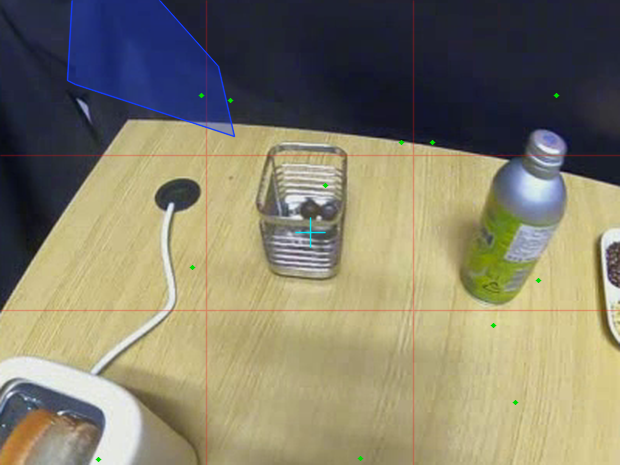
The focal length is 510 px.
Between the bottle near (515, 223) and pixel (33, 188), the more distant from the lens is pixel (33, 188).
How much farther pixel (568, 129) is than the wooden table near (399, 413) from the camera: 8.1 inches.
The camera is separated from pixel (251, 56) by 30.6 inches.
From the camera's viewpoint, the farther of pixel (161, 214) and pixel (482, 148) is pixel (482, 148).
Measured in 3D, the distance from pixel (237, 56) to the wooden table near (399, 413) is 25.9 inches.
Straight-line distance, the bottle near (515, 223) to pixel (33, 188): 34.4 inches.
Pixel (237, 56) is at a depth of 31.1 inches.
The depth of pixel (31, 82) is 31.3 inches.
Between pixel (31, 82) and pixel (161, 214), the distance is 19.1 inches.
